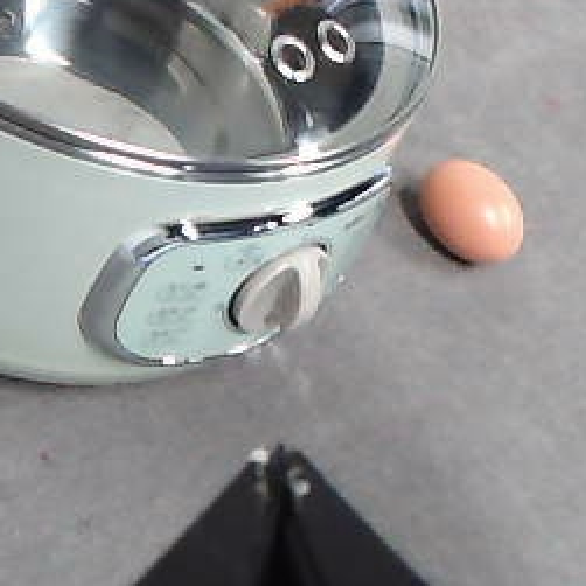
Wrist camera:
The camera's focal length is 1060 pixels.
Q1. If you faced the camera, which of your ears, right or left, would be farther from the pot located at (71,52)?
A1. left

Q2. If the frame were rotated by two half-turns, where would the knob located at (278,297) sit relative to the egg located at (472,208), left or right?
A2. left

Q3. Mirror this picture across its vertical midline: is the egg located at (472,208) now right or left of centre?
A3. left

Q4. Would a gripper entering from the left border of the photo reach the pot located at (71,52) sooner than one entering from the right border?
A4. yes

Q5. In a Cartesian frame with y pointing up over the image, would subtracting the y of the egg located at (472,208) from the y of the knob located at (278,297) give a negative or positive number?
A5. negative

